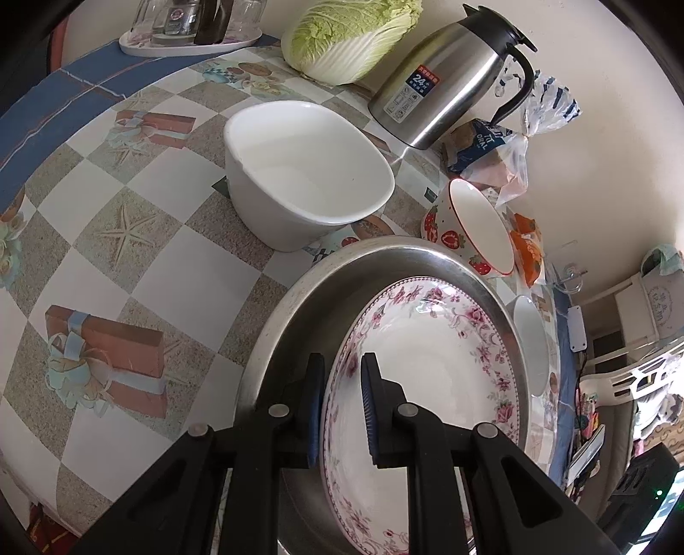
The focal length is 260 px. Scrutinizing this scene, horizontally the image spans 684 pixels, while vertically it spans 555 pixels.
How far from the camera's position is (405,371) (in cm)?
15.4

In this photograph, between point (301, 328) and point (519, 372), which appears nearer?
point (301, 328)

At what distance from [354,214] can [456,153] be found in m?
0.326

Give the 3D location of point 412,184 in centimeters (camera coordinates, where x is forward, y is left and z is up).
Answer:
(29.6, -8.8, 13.4)

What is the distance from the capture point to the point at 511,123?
27.6cm

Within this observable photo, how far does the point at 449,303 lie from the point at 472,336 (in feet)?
0.124

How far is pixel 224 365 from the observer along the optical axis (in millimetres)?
137

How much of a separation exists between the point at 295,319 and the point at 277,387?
0.029 m

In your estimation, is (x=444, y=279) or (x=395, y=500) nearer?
(x=395, y=500)

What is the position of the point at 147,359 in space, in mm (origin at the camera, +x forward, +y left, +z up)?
(115, 109, -37)

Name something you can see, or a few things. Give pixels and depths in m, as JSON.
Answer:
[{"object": "white bowl", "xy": [303, 179], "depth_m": 0.214}, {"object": "steel basin", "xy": [299, 325], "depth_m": 0.110}, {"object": "flowered plate", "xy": [428, 363], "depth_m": 0.166}, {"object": "checked tablecloth", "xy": [128, 256], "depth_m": 0.125}]

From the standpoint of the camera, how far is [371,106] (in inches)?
13.06

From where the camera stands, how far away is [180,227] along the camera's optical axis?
0.489ft

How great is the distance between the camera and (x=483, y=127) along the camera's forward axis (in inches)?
12.08

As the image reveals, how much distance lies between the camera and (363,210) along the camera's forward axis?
0.472ft

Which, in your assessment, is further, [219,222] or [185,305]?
[219,222]

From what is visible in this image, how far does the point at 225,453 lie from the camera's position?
0.205ft

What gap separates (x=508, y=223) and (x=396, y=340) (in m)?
0.460
